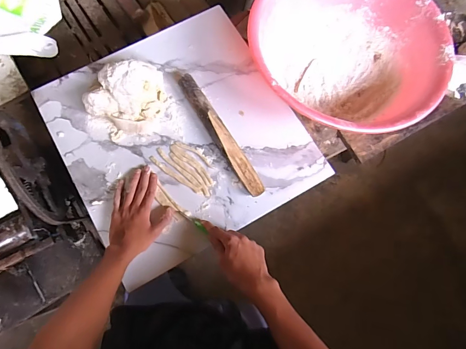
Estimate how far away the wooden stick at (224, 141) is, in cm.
67.5
